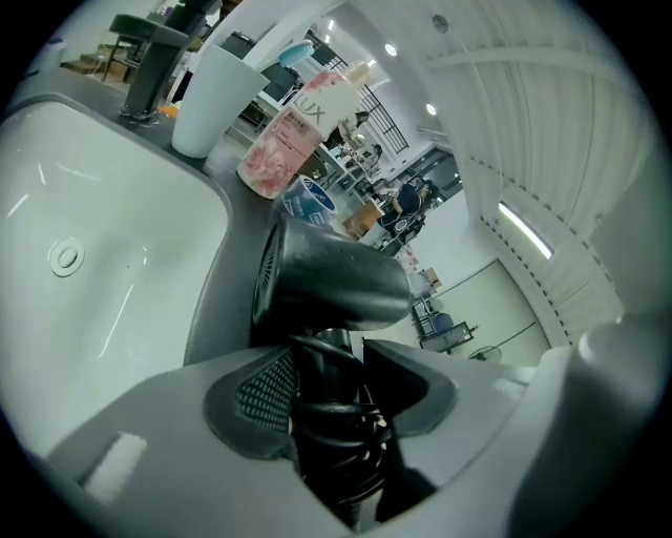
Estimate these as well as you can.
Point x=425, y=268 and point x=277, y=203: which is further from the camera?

point x=425, y=268

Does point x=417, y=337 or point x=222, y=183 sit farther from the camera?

point x=417, y=337

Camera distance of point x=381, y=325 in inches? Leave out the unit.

4.4

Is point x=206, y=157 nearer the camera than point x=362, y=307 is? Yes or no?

No.

